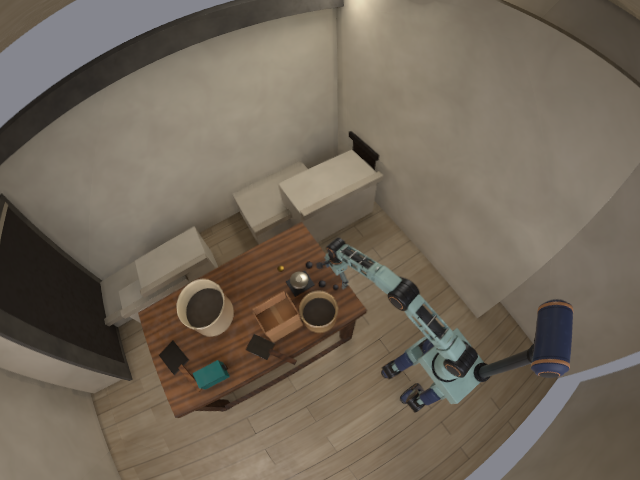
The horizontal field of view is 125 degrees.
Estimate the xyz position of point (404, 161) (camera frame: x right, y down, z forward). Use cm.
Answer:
(64.9, -60.3, 214.2)

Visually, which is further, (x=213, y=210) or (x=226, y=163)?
(x=213, y=210)

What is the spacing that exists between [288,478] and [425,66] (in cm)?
287.8

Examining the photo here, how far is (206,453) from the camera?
171.9 centimetres

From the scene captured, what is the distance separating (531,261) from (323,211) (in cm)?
157.4

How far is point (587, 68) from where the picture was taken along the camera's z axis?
66.3cm

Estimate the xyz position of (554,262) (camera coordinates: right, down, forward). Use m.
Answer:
(1.596, 0.153, 1.554)

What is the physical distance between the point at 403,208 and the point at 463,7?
1.726 meters

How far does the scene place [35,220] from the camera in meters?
1.523

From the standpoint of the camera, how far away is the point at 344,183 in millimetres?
2344

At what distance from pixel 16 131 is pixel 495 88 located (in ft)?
8.830

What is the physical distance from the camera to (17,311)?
1.043 meters

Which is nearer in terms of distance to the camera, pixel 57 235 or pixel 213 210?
pixel 57 235

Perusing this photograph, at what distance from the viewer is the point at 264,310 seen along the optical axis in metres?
1.545

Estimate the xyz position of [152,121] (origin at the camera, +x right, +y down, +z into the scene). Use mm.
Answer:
(-1163, -823, 1700)

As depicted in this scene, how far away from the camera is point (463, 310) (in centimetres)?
224.9

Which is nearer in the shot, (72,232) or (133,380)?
(72,232)

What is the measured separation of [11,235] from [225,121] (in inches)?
72.45

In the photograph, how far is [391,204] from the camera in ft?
8.657

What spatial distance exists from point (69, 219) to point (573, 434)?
4.187 meters

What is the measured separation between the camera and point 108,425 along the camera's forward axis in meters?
1.762
